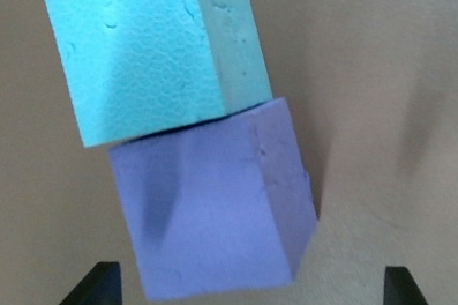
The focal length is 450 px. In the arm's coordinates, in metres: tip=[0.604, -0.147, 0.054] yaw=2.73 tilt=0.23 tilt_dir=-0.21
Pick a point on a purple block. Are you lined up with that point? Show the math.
Purple block: at (215, 193)
Where the gripper would land: (253, 289)
Offset right in the picture ~ -0.014 m
Offset up in the picture ~ 0.037 m
Picture right, in the arm's axes = (cos(yaw), sin(yaw)) = (cos(2.73), sin(2.73)) = (-0.916, 0.400)
Picture up, in the arm's axes = (-sin(yaw), cos(yaw)) = (-0.400, -0.916)
Move = offset right * picture right + offset up * picture up = -0.014 * (-0.916, 0.400) + 0.037 * (-0.400, -0.916) = (-0.002, -0.039) m
Target = tip + move = (0.604, -0.147) + (-0.002, -0.039) = (0.602, -0.186) m
Distance to move = sqrt((-0.002)**2 + (-0.039)**2) = 0.039 m
Lined up (within 0.02 m)? 0.039 >= 0.02, so no
